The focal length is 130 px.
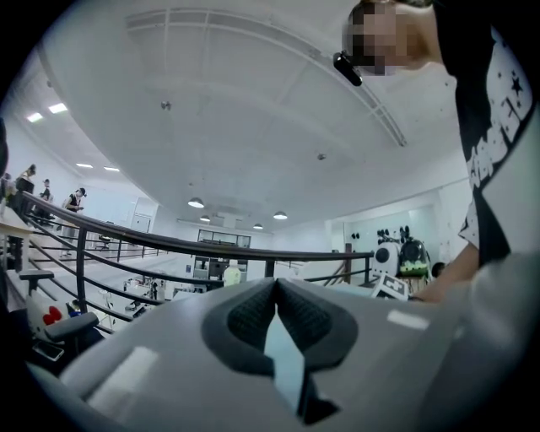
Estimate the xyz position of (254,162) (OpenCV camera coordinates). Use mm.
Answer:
(-576, -1651, 3691)

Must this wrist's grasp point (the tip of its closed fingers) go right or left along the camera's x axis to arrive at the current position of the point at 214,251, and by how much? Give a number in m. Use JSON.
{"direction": "left", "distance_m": 0.358}

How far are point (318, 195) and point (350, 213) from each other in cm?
152.3

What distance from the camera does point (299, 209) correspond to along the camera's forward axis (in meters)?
5.577

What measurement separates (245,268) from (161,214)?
600.4 cm

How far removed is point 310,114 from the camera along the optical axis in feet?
6.906

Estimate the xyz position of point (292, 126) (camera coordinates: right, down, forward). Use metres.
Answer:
(0.416, -1.978, 2.431)

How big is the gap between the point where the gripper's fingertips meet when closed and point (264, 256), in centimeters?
76.8

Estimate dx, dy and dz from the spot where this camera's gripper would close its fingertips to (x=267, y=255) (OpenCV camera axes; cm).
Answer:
(-5.0, 21.1, 73.4)

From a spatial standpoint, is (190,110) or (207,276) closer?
(190,110)

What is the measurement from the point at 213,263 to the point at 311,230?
19.920 feet

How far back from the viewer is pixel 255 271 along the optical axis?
788.4 cm

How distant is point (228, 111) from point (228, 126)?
385mm

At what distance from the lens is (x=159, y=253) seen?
4.411m

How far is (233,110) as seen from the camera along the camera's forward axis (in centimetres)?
208.9

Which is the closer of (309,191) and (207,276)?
(309,191)

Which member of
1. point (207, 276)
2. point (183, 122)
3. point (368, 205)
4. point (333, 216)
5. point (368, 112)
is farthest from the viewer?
point (207, 276)

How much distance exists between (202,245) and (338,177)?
434.8cm

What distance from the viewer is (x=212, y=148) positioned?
122.61 inches

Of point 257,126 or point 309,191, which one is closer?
point 257,126

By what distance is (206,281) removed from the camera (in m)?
0.698

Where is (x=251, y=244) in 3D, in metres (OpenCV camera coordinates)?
(-1.270, 1.596, 7.111)

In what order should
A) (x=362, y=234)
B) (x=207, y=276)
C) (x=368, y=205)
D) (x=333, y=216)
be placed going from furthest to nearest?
(x=207, y=276) > (x=362, y=234) > (x=333, y=216) > (x=368, y=205)

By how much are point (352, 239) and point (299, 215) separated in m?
2.527

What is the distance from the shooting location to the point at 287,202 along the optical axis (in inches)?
239.34

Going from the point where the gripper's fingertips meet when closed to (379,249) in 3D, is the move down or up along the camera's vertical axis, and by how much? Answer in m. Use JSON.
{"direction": "down", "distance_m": 0.338}

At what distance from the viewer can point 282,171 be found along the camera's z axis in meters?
4.037
